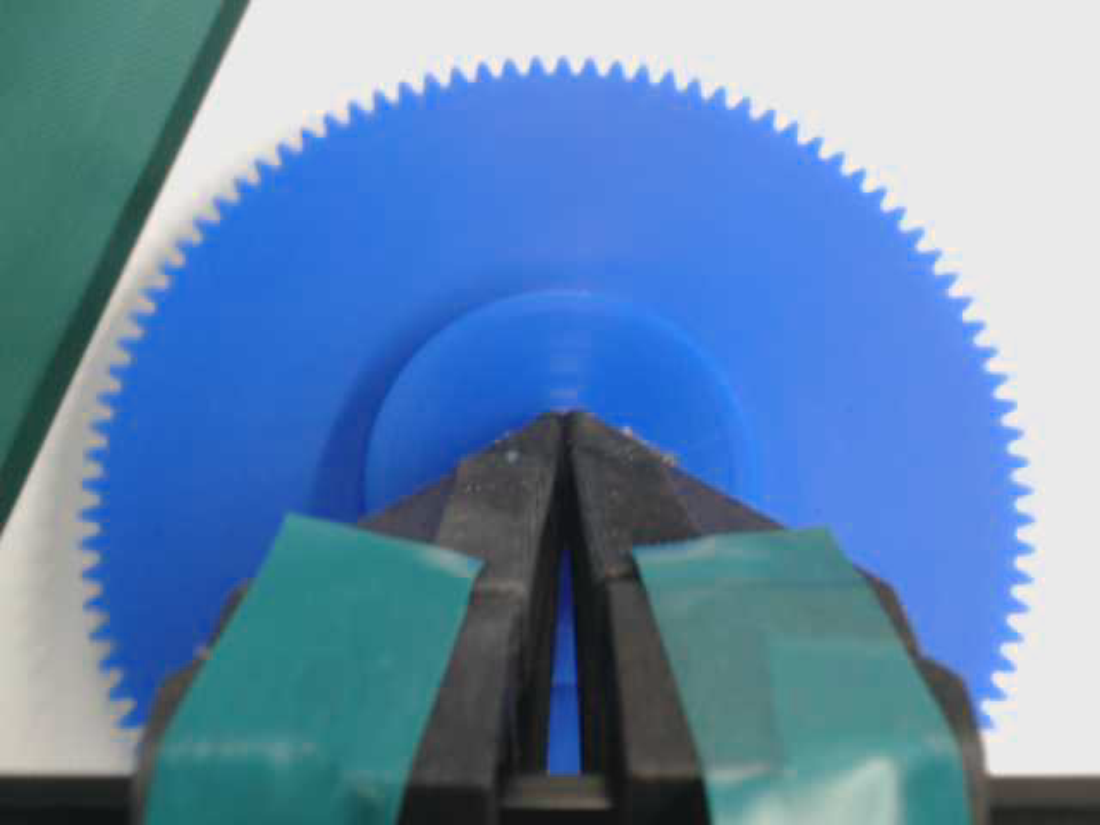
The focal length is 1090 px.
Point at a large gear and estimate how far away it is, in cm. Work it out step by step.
Location: (391, 299)
Endpoints: (109, 399), (990, 374)
Apparent span = sqrt((990 - 109)^2 + (399 - 374)^2) = 881 px
Real span ≈ 13.0 cm
Depth = focal length * real span / apparent span = 1090 * 13.0 / 881 = 16.1 cm
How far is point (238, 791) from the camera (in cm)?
6.2
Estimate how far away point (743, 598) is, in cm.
7.9
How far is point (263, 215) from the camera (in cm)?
16.1
